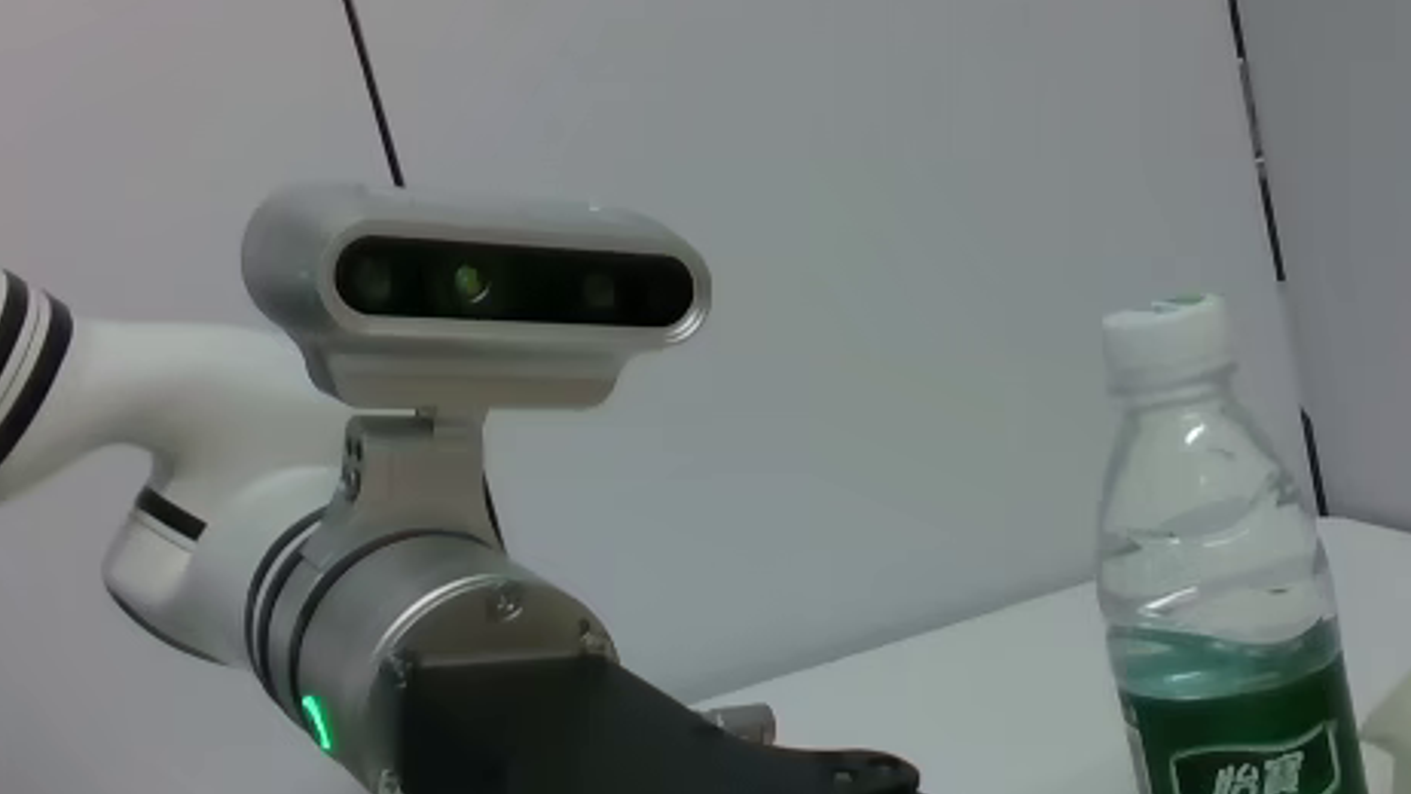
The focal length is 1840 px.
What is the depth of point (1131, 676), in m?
0.480
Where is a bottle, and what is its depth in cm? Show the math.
Position in the image: (1220, 609)
Edge pixels: (1114, 661), (1336, 622)
Size in the image = √((1336 − 1114)² + (661 − 622)²) = 225 px
Physical size ≈ 5.7 cm
Depth = focal length × physical size ÷ size in the image = 1840 × 5.7 ÷ 225 = 46.6 cm
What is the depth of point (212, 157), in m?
0.766
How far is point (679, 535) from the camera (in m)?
0.854
